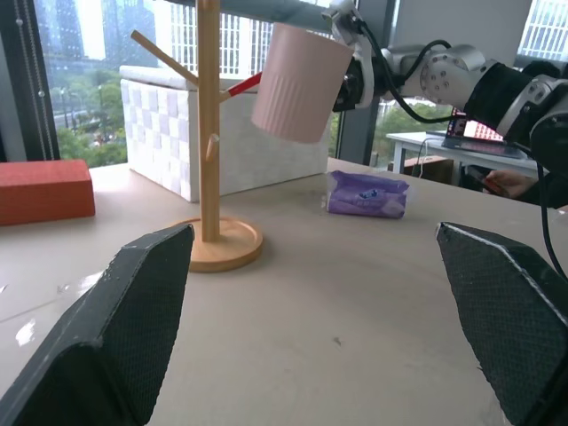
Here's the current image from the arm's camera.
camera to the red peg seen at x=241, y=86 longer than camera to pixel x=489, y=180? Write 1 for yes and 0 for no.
0

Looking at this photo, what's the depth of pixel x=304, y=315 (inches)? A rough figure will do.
12in

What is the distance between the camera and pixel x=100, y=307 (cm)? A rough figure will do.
6cm

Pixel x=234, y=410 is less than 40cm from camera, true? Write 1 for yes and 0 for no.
1

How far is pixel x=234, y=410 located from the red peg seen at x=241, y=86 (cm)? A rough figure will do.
29cm

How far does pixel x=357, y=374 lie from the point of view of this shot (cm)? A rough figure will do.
24cm

